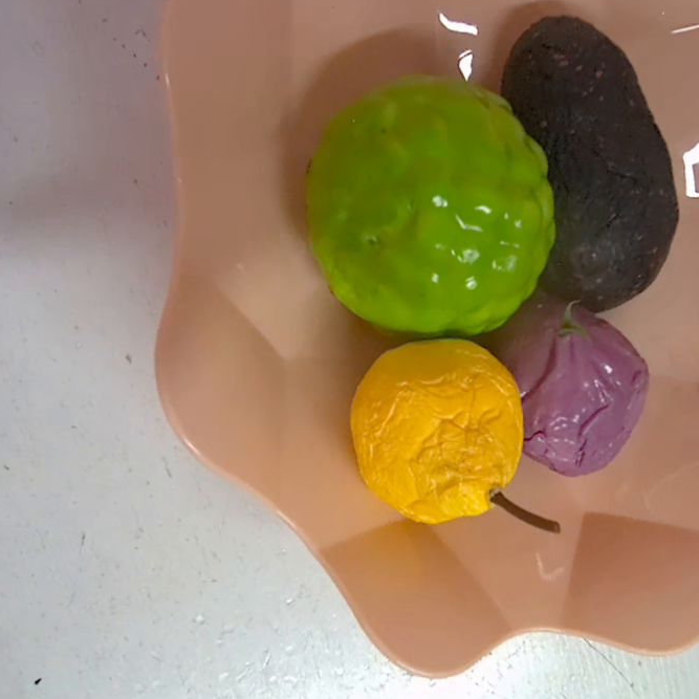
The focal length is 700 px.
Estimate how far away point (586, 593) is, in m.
0.25
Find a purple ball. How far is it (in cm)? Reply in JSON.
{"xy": [585, 399], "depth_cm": 22.6}
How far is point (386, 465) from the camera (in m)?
0.21
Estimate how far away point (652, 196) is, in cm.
22.9
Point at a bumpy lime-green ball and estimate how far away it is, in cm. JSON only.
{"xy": [426, 202], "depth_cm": 19.1}
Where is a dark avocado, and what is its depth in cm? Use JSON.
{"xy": [595, 160], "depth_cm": 22.5}
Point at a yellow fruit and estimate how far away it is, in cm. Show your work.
Pixel: (436, 426)
Edge pixels: (423, 342), (452, 521)
Apparent size = sqrt((452 - 423)^2 + (521 - 342)^2) = 181 px
Actual size: about 5.0 cm
Distance from the camera = focal length * actual size / apparent size = 700 * 5.0 / 181 = 19.3 cm
